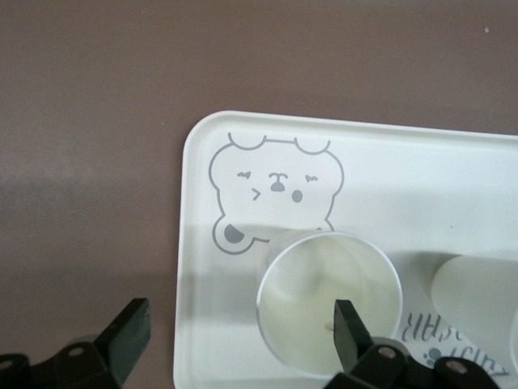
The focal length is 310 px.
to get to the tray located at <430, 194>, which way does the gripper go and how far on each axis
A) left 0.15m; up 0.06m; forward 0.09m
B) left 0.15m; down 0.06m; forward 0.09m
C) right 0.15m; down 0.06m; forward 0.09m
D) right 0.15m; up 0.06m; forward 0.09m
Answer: D
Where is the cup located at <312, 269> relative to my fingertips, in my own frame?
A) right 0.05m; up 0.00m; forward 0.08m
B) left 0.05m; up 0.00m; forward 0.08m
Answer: A
